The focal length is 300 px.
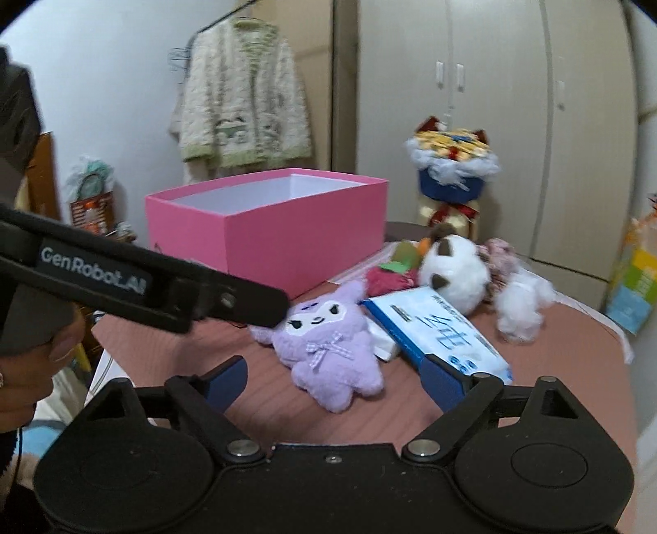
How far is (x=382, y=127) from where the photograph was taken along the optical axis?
1.000 metres

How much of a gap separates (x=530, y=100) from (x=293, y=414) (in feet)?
3.580

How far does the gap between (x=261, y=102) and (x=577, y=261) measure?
4.374 feet

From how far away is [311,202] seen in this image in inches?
12.10

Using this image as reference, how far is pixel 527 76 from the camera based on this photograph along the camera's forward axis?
656mm

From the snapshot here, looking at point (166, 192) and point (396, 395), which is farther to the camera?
point (166, 192)

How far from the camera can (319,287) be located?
36.3 cm

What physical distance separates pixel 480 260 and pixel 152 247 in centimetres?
40.1

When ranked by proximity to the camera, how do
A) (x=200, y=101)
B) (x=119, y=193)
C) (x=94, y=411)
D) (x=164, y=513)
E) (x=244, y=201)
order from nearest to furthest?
(x=164, y=513) < (x=94, y=411) < (x=244, y=201) < (x=200, y=101) < (x=119, y=193)

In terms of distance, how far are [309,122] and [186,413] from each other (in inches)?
55.61

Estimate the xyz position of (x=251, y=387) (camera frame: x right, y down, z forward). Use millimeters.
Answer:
(-60, 72, 217)

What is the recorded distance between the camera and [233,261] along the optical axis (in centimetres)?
25.1

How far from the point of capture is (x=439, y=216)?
0.834 meters

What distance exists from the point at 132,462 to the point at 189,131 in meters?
1.136

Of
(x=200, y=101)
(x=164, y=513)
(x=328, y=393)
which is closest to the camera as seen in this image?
(x=164, y=513)

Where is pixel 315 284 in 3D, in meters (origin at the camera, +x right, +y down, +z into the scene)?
(-0.019, -0.008, 0.361)

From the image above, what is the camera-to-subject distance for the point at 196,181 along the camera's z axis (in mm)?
1034

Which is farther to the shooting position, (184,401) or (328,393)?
(328,393)

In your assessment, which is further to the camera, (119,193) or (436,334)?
(119,193)

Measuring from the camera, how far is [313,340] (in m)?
0.222

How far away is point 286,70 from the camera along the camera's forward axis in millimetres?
1032

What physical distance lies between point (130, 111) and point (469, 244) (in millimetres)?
1634

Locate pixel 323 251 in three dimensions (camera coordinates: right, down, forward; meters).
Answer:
(-0.009, -0.046, 0.352)
